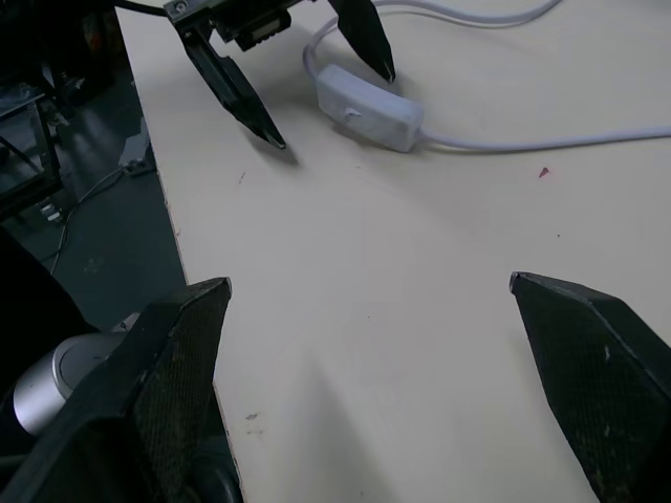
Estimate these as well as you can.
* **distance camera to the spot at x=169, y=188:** 9.4 inches
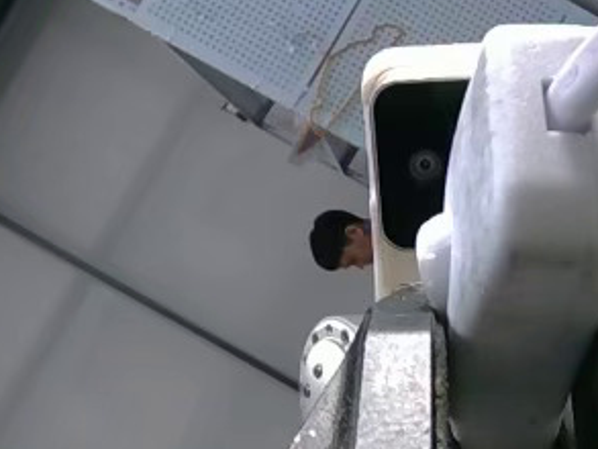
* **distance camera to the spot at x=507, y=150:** 2.6 inches
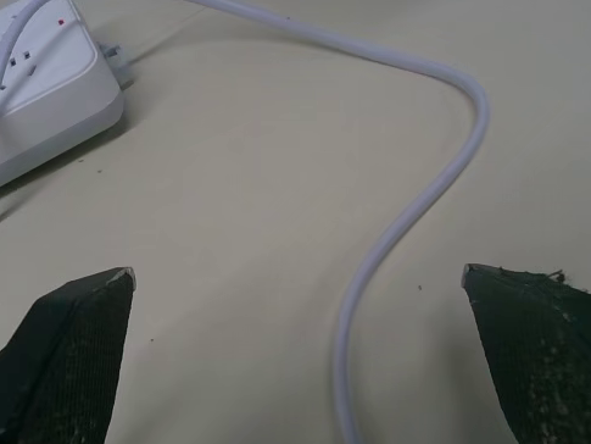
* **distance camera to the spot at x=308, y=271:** 5.6 inches
